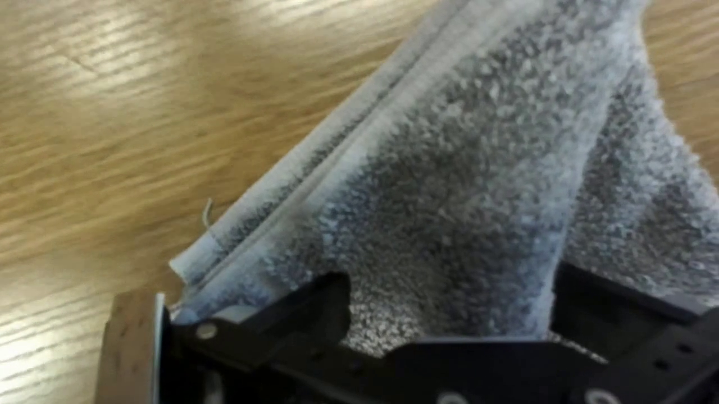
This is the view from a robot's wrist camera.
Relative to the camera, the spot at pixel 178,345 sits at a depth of 9.4 cm.
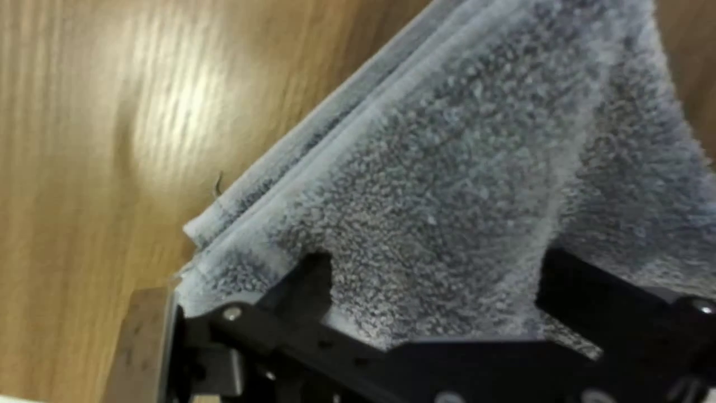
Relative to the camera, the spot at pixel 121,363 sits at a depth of 8.6 cm.
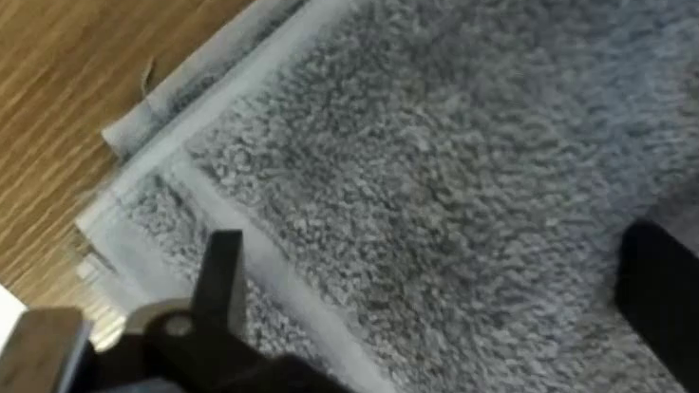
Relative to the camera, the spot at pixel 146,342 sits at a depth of 11.3 cm.
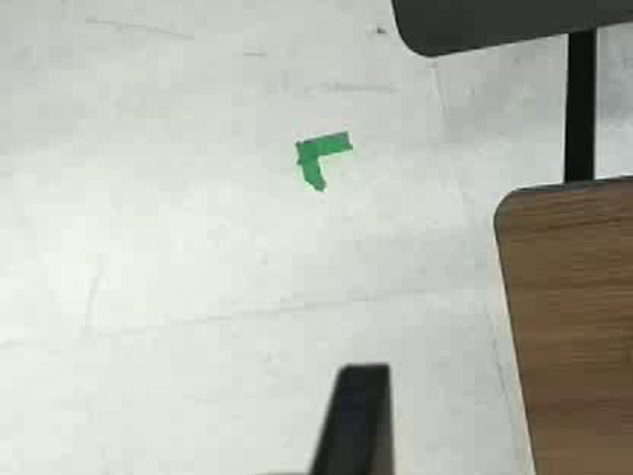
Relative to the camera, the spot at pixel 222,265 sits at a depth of 158.8 cm.
